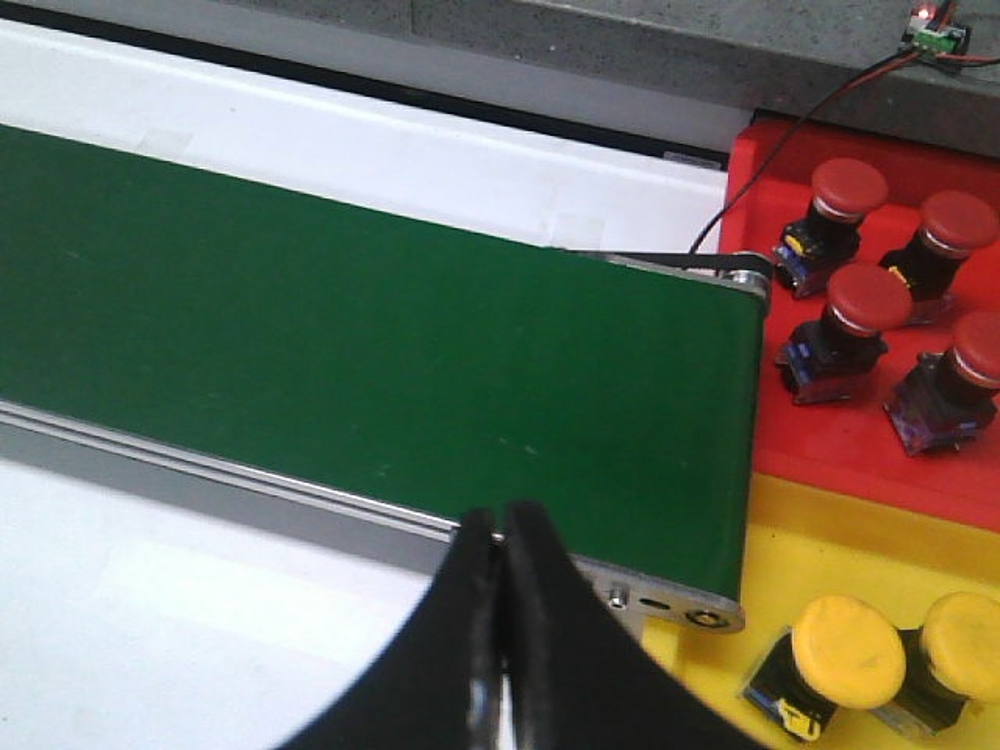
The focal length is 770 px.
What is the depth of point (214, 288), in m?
0.357
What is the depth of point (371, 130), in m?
0.524
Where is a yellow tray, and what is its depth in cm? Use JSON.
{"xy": [817, 542], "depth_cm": 36.8}
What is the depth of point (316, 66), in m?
0.558
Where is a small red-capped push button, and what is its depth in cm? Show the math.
Pixel: (869, 297)
Edges: (839, 269), (896, 325)
Size in pixels = sqrt((896 - 839)**2 + (325 - 269)**2) = 80 px
Physical size ~ 3.6 cm
Distance from the camera = focal length * physical size / size in pixels = 770 * 3.6 / 80 = 34.6 cm
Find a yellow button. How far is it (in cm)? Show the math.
Pixel: (846, 647)
Edges: (821, 695), (876, 611)
Size in pixels = sqrt((876 - 821)**2 + (695 - 611)**2) = 100 px
Physical size ~ 3.6 cm
Distance from the camera = focal length * physical size / size in pixels = 770 * 3.6 / 100 = 27.7 cm
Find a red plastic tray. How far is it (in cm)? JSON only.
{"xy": [838, 446], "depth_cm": 39.8}
